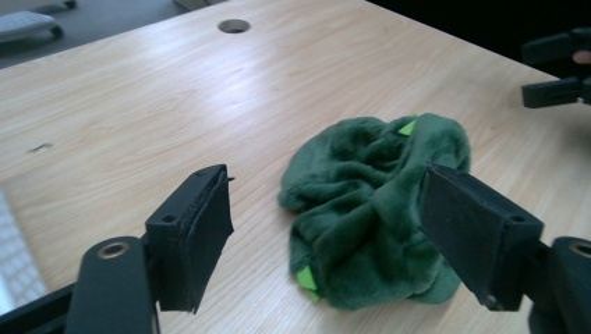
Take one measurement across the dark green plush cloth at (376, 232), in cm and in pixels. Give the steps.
True size ≈ 13.4 cm
Edge pixels: (371, 118), (380, 302)
Size in pixels = √((380 - 371)² + (302 - 118)²) = 184 px
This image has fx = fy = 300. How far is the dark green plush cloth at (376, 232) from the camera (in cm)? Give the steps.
Distance from the camera = focal length × true size / size in pixels = 300 × 13.4 / 184 = 21.8 cm
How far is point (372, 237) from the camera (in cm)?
17.6
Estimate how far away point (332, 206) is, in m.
0.209
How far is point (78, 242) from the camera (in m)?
0.227
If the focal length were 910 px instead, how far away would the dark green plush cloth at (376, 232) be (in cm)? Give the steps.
Distance from the camera = focal length × true size / size in pixels = 910 × 13.4 / 184 = 66.3 cm
